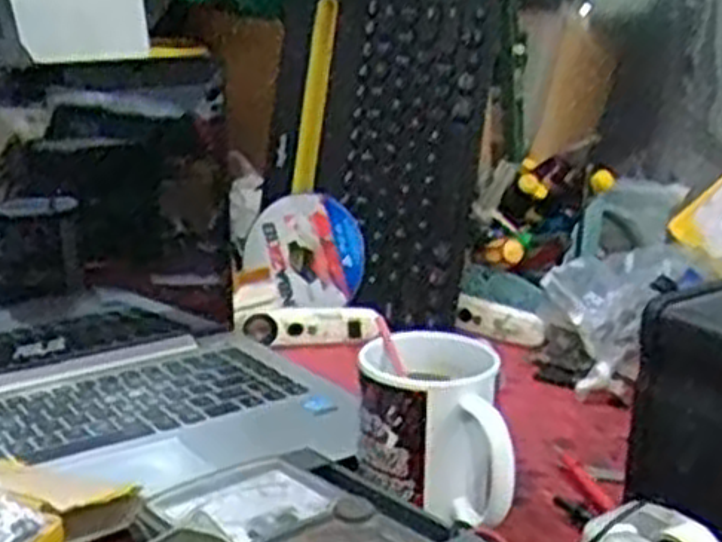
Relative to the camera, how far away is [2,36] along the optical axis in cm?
79.8

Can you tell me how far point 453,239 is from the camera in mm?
926

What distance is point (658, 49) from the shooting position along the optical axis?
1074mm

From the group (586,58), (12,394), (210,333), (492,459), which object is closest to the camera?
(492,459)

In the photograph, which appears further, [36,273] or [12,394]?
[36,273]

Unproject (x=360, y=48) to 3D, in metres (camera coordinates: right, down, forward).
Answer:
(-0.001, -0.191, 0.942)

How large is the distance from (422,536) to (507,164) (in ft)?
1.59

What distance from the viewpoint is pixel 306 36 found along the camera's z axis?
963mm

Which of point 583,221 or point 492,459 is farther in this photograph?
point 583,221

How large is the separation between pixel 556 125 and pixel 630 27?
0.16 meters

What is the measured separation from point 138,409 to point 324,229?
267 mm

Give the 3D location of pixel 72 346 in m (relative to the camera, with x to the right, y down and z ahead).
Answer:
(-0.229, 0.060, 0.863)

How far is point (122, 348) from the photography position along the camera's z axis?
0.86 meters

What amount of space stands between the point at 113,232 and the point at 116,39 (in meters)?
0.25

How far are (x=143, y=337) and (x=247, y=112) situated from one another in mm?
250

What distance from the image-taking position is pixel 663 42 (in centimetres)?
107.1

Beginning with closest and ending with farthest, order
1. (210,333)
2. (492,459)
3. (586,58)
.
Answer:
1. (492,459)
2. (210,333)
3. (586,58)

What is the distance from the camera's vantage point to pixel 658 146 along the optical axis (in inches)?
44.30

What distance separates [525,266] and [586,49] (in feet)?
0.77

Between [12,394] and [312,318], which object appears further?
[312,318]

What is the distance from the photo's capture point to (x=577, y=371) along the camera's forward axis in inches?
32.89

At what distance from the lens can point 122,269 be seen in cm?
111.2

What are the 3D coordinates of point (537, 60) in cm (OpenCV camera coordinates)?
(16.7, -20.1, 105.2)
